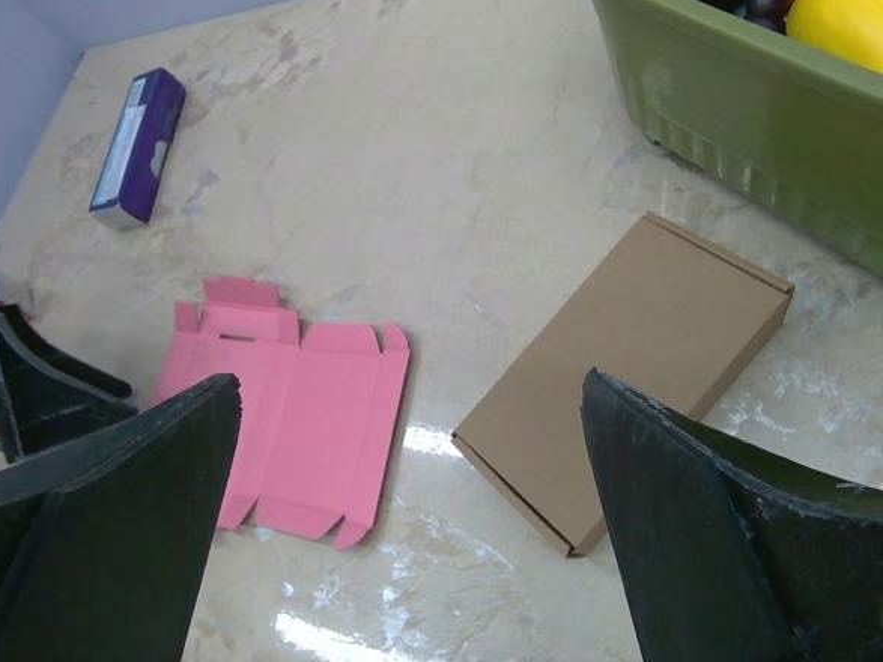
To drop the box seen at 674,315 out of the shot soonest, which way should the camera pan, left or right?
Left.
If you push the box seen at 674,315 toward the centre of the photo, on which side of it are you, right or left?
Right.
